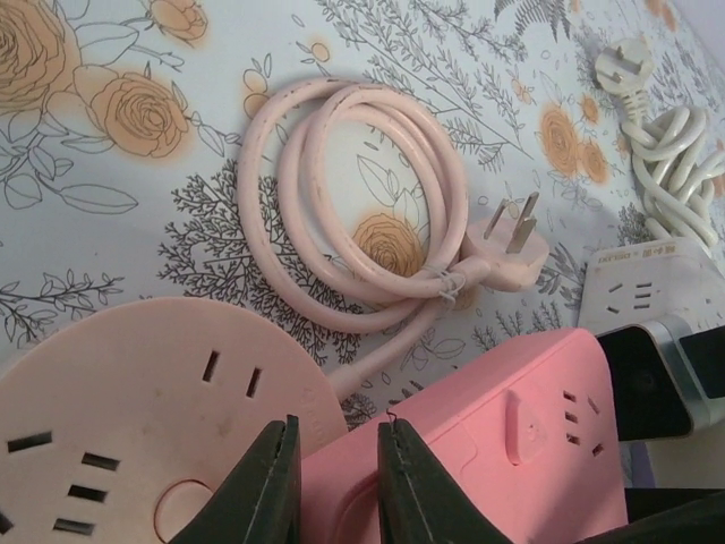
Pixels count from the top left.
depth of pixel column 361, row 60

211 mm

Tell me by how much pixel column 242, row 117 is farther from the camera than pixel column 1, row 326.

54 mm

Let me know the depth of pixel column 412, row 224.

215 mm

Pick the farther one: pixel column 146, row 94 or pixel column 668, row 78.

pixel column 668, row 78

